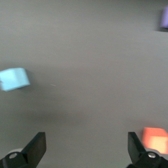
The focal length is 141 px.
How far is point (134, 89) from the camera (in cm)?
50.1
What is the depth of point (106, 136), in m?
0.54
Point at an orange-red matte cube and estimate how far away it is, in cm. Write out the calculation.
Pixel: (157, 139)
Opposite edges: (155, 150), (158, 128)
Size in the image = sqrt((158 - 155)^2 + (150 - 128)^2) = 22 px
Actual size: about 8.0 cm
Distance = focal length * actual size / size in the image = 141 * 8.0 / 22 = 51.3 cm
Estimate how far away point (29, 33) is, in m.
0.48
